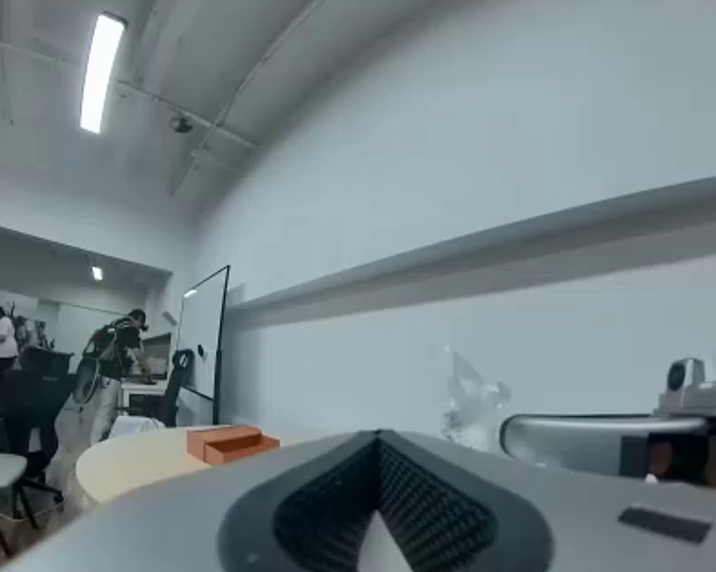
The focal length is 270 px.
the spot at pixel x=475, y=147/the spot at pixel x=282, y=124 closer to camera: The spot at pixel x=475, y=147
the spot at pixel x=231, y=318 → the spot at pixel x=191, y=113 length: 1.78 meters
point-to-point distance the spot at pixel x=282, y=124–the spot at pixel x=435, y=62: 1.48 meters
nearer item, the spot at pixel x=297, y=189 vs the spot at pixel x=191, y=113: The spot at pixel x=297, y=189
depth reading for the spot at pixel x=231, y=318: 2.26 meters
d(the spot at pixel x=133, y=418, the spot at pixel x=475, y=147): 2.33 meters
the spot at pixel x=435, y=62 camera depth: 1.10 meters
